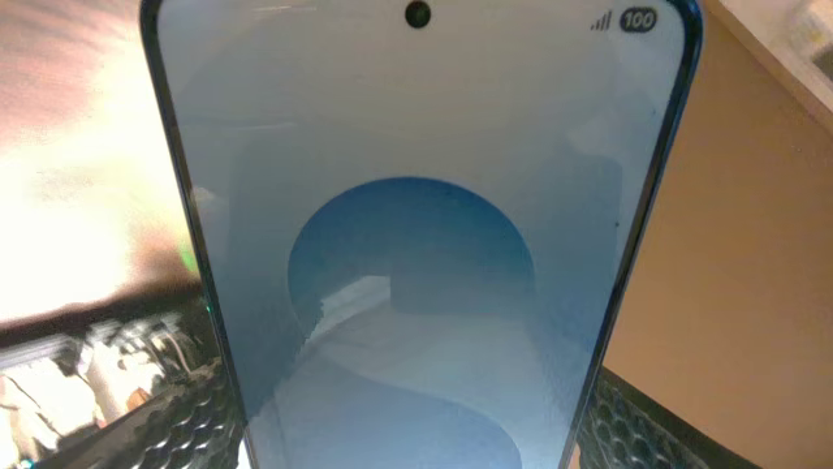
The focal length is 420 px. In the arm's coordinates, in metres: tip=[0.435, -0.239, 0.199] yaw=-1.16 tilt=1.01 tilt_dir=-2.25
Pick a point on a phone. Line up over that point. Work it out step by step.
Phone: pixel (421, 141)
Where the gripper would land: (413, 384)
Gap right in the image ≈ 0.023 m
Gap up in the image ≈ 0.045 m
Image right, in the arm's axes = (cos(yaw), sin(yaw)) = (cos(-1.16), sin(-1.16)) = (0.399, -0.917)
Image up, in the arm's axes = (-sin(yaw), cos(yaw)) = (0.917, 0.399)
Move = gap right × image right + gap up × image up = 0.023 × (0.399, -0.917) + 0.045 × (0.917, 0.399) = (0.050, -0.003) m
Target = tip + move = (0.435, -0.239) + (0.050, -0.003) = (0.485, -0.242) m
Distance to move = √(0.050² + (-0.003)²) = 0.050 m
Lined up to begin with (within 0.02 m)? 0.050 ≥ 0.02, so no
